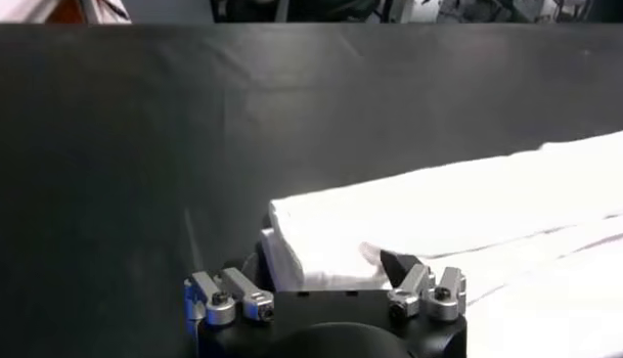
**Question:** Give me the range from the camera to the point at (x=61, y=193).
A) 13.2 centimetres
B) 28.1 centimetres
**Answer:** B

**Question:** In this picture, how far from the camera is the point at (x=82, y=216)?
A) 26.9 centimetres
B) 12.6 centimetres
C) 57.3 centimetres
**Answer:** A

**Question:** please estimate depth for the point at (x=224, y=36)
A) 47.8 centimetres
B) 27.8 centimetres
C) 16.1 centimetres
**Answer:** A

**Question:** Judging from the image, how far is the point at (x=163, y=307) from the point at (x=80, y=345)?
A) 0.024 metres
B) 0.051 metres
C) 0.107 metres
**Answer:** B

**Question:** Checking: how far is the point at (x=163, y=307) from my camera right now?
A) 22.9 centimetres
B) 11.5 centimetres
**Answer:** A

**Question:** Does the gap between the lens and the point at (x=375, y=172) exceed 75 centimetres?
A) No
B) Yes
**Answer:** A

